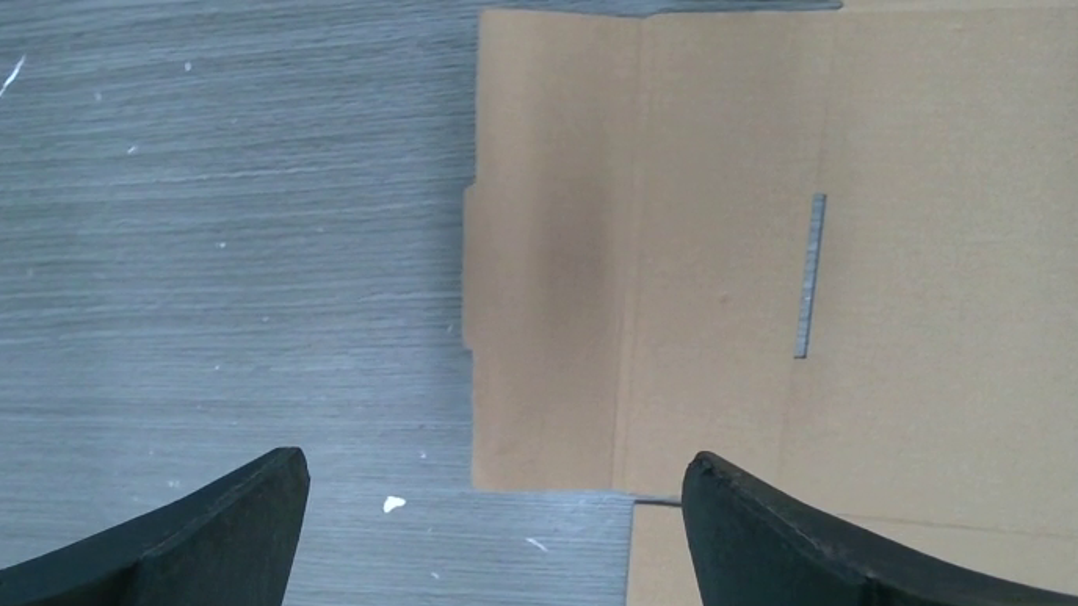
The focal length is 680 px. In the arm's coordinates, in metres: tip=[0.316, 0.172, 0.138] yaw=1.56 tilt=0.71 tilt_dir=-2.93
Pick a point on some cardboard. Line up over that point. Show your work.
Cardboard: pixel (965, 426)
Where the gripper would land: (552, 374)
Error right in the picture: about 0.154 m
Error up in the picture: about -0.014 m
Picture right, in the arm's axes = (cos(yaw), sin(yaw)) = (cos(1.56), sin(1.56)) = (0.011, 1.000)
Picture up, in the arm's axes = (-sin(yaw), cos(yaw)) = (-1.000, 0.011)
Move = error right * picture right + error up * picture up = 0.154 * (0.011, 1.000) + (-0.014) * (-1.000, 0.011) = (0.016, 0.154) m
Goal = tip + move = (0.316, 0.172) + (0.016, 0.154) = (0.332, 0.326) m
Length of the move = sqrt(0.016^2 + 0.154^2) = 0.155 m
Lined up before moving (within 0.02 m)? 0.155 >= 0.02, so no
